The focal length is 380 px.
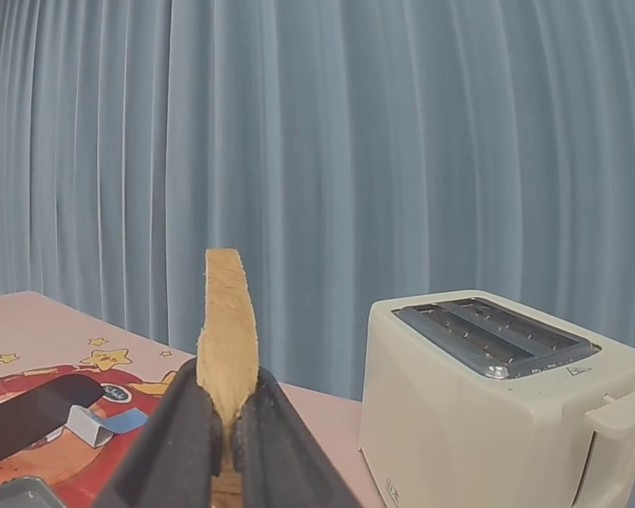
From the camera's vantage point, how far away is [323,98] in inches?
38.05

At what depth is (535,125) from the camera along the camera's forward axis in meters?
0.754

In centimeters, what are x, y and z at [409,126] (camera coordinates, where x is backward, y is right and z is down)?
(-86.9, 22.6, -29.3)

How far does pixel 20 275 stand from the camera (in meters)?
1.862

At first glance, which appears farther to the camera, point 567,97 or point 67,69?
point 67,69

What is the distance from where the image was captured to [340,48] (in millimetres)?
878

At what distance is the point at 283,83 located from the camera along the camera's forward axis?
968mm

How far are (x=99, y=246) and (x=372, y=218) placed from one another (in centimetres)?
116.7

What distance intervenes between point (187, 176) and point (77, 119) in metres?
0.789

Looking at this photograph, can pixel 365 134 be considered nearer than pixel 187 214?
Yes

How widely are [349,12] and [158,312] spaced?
1.146 m

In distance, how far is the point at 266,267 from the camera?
112.9 cm

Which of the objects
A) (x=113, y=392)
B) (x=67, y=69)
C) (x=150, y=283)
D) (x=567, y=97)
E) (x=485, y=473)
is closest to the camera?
(x=485, y=473)

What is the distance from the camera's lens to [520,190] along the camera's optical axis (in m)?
0.778

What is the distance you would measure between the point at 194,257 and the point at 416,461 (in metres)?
1.059

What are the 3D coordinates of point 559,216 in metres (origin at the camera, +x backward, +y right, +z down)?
(-0.788, 0.532, -0.059)

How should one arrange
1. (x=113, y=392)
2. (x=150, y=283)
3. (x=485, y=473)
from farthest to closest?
(x=150, y=283) → (x=113, y=392) → (x=485, y=473)

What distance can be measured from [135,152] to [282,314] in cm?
80.3

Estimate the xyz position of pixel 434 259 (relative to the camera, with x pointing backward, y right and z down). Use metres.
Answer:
(-0.883, 0.269, 0.016)

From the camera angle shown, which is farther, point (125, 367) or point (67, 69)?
point (67, 69)

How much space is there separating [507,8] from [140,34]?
125.2 cm

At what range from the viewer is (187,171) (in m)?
1.153

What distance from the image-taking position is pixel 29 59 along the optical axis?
1.599 m
